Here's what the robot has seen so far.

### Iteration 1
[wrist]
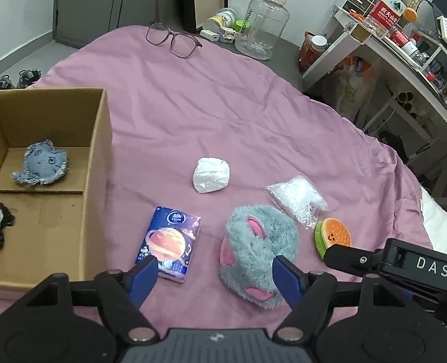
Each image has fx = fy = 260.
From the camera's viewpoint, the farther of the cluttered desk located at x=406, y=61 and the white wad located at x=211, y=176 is the cluttered desk.

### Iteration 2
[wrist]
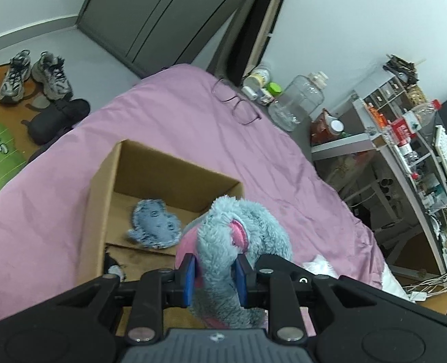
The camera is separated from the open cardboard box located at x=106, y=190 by 0.202 metres.
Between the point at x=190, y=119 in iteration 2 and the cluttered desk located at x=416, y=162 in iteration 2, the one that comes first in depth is the point at x=190, y=119 in iteration 2.
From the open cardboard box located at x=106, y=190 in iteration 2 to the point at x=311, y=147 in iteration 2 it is 0.822 metres.

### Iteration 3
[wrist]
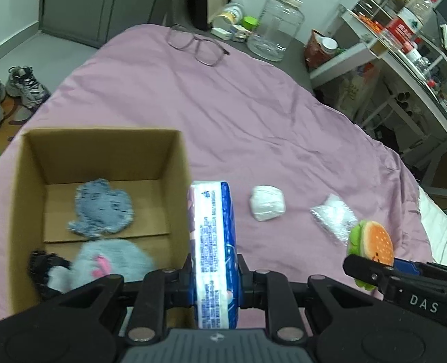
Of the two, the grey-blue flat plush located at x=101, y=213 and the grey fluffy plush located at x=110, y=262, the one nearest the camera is the grey fluffy plush.

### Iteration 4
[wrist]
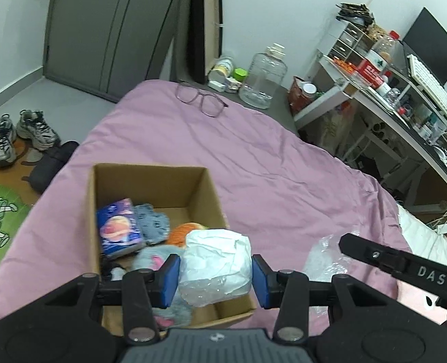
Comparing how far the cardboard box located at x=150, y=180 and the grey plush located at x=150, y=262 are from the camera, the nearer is the grey plush.
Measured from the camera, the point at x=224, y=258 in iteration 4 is 0.133 metres away.
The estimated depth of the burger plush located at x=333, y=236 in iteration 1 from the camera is 0.294 metres.
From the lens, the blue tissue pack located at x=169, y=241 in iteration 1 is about 0.244 metres away.
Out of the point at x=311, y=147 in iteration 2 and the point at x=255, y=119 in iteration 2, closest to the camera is the point at x=255, y=119 in iteration 2.
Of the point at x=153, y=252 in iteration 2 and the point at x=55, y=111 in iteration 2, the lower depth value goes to the point at x=153, y=252 in iteration 2.
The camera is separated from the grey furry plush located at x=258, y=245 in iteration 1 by 0.225 metres.
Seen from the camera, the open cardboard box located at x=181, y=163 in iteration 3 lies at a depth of 0.224 metres.
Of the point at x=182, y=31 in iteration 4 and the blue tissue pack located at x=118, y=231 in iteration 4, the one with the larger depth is the point at x=182, y=31 in iteration 4.
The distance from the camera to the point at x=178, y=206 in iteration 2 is 0.338 metres.
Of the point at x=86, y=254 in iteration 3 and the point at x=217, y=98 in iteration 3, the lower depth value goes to the point at x=86, y=254 in iteration 3.
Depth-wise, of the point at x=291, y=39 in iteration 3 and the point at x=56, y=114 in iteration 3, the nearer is the point at x=56, y=114 in iteration 3.
